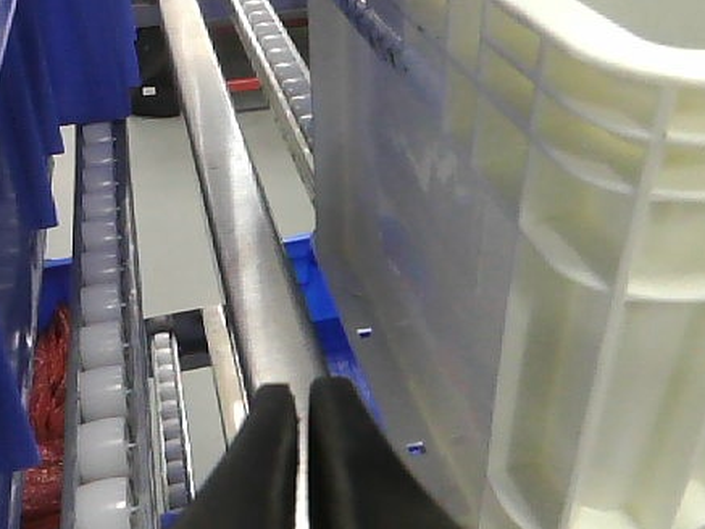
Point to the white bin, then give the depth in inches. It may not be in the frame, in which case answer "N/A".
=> [581, 289], 7.8 in
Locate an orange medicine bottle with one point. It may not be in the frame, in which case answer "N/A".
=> N/A
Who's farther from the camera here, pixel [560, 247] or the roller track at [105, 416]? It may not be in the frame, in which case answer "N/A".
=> The roller track at [105, 416].
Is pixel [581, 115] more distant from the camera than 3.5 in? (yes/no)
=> yes
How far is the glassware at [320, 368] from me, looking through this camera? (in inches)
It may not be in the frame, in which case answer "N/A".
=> N/A
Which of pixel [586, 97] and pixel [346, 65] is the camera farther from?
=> Pixel [346, 65].
